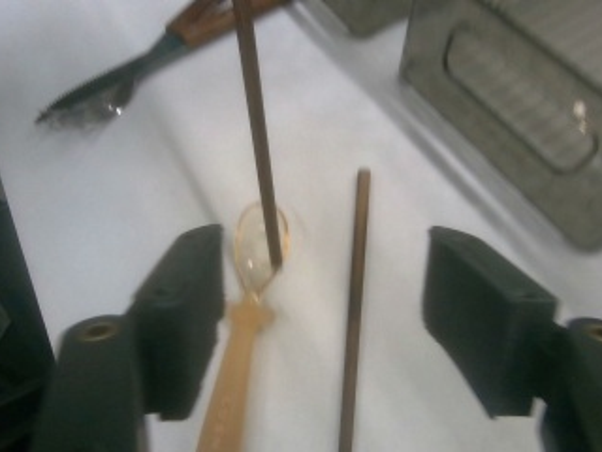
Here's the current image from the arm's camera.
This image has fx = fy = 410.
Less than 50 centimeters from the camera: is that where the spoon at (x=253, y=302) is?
Yes
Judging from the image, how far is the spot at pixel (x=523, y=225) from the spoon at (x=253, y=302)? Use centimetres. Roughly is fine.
About 14 centimeters
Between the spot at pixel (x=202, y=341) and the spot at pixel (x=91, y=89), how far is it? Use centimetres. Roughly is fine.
About 24 centimeters
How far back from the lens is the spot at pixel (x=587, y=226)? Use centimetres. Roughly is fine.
About 19 centimeters
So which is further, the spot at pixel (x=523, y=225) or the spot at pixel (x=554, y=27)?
The spot at pixel (x=554, y=27)
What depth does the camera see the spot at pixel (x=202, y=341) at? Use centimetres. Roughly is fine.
About 8 centimeters
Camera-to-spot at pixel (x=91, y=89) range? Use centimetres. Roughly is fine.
About 26 centimeters
